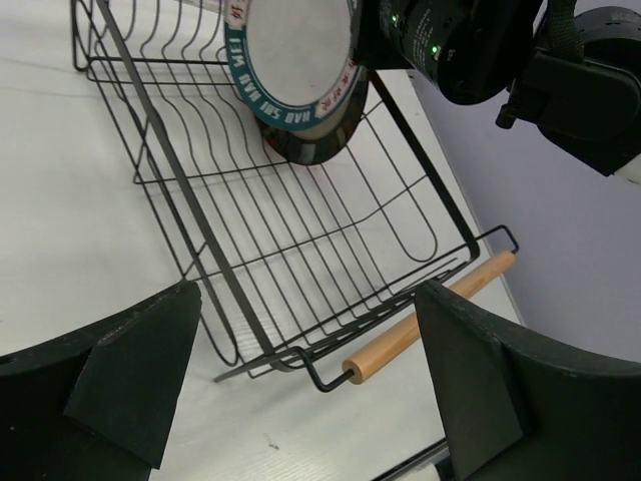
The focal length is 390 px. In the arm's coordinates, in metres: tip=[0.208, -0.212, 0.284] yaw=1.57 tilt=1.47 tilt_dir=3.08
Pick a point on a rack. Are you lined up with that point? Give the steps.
Rack: pixel (301, 255)
Spot straight below the gripper: (149, 404)
Error right in the image ≈ 0.146 m
Error up in the image ≈ 0.198 m
Image right, in the arm's axes = (cos(yaw), sin(yaw)) = (cos(1.57), sin(1.57)) = (0.001, 1.000)
Image up, in the arm's axes = (-sin(yaw), cos(yaw)) = (-1.000, 0.001)
Move = error right × image right + error up × image up = 0.146 × (0.001, 1.000) + 0.198 × (-1.000, 0.001) = (-0.198, 0.146) m
Target = tip + move = (0.208, -0.212) + (-0.198, 0.146) = (0.010, -0.066) m
Distance to move = √((-0.198)² + 0.146²) = 0.246 m
Lined up (within 0.02 m)? 0.246 ≥ 0.02, so no
